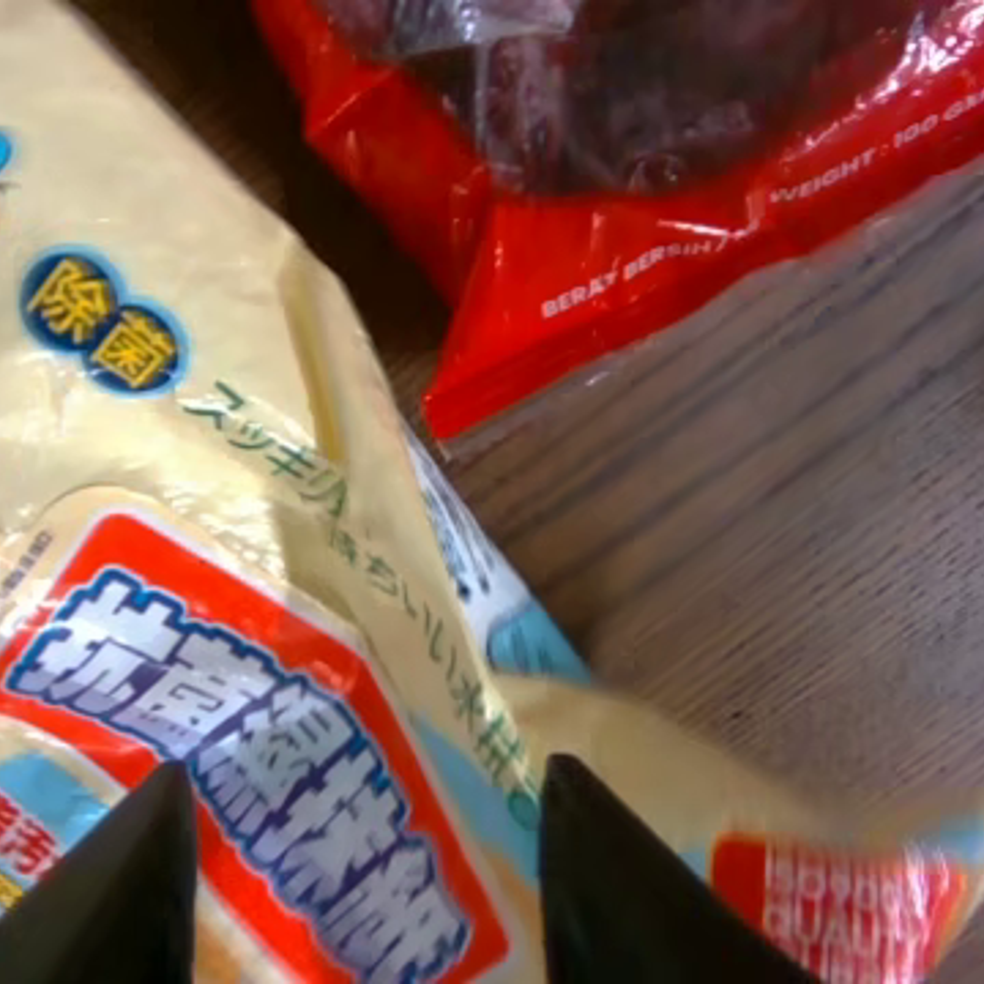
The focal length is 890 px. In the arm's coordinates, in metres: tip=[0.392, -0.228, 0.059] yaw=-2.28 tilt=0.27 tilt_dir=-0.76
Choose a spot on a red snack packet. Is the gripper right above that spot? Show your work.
Red snack packet: pixel (605, 151)
Where the gripper would land: (365, 735)
Gap right in the picture ≈ 0.032 m
Gap up in the picture ≈ 0.075 m
Picture right, in the arm's axes = (cos(yaw), sin(yaw)) = (cos(-2.28), sin(-2.28)) = (-0.651, -0.759)
Picture up, in the arm's axes = (-sin(yaw), cos(yaw)) = (0.759, -0.651)
Move = gap right × picture right + gap up × picture up = 0.032 × (-0.651, -0.759) + 0.075 × (0.759, -0.651) = (0.036, -0.073) m
New position = tip + move = (0.392, -0.228) + (0.036, -0.073) = (0.428, -0.301) m
Distance to move = √(0.036² + (-0.073)²) = 0.081 m
Lined up (within 0.02 m)? 0.081 ≥ 0.02, so no
